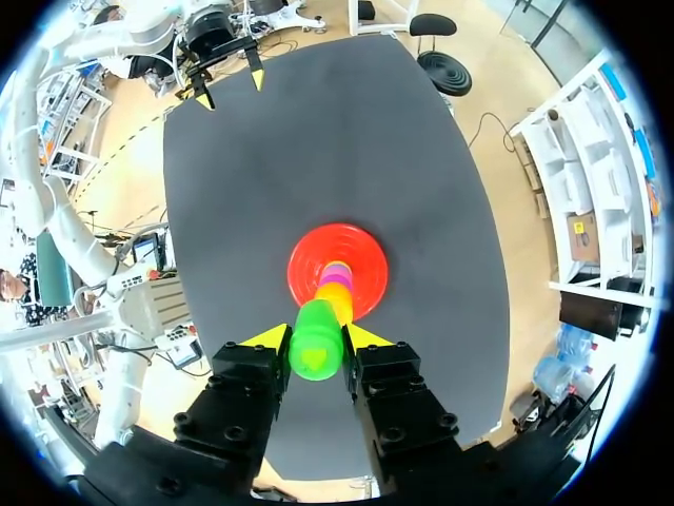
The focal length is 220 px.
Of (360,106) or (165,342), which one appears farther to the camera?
(165,342)

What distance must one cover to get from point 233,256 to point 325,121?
322 millimetres

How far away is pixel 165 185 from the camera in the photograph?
439 millimetres

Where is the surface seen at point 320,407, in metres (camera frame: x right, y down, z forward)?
(-0.008, 0.338, 0.379)

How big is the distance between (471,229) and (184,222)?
59.4 centimetres

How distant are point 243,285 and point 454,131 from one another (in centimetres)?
52.8

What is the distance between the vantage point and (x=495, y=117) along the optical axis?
1.014 metres

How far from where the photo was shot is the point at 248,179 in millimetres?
409

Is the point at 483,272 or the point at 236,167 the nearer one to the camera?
the point at 483,272

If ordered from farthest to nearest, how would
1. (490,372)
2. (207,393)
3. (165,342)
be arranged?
(165,342), (490,372), (207,393)

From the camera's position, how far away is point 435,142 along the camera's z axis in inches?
14.29

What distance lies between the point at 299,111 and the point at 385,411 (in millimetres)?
483

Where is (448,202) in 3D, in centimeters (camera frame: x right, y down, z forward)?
(22.7, -8.0, 36.0)

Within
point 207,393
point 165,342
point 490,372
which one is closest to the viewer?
point 207,393

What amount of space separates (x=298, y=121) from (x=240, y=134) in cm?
13.0

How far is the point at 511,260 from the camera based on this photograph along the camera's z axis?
101.9cm

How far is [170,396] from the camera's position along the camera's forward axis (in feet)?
4.265

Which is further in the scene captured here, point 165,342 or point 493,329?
point 165,342

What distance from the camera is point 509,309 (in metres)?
0.334

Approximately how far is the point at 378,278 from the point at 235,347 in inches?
11.60

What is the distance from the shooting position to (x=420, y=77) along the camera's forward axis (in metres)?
0.365

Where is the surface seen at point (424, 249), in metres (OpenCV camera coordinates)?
(0.177, 0.005, 0.366)

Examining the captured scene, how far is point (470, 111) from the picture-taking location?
105.7 cm
